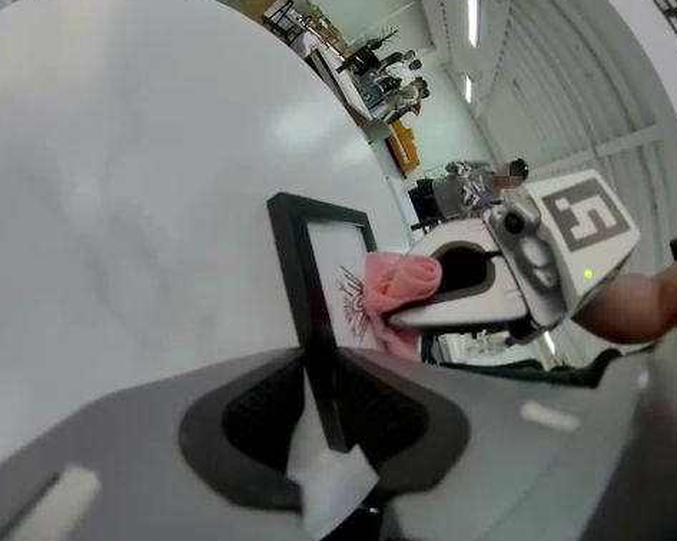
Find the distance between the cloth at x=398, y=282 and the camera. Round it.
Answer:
14cm
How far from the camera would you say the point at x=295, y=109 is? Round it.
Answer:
18cm
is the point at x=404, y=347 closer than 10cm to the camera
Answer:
no
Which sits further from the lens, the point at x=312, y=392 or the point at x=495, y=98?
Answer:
the point at x=495, y=98
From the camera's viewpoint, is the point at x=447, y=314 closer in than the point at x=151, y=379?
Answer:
no
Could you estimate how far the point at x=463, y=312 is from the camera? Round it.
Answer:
14cm
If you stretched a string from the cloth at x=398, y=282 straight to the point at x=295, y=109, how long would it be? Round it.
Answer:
19cm
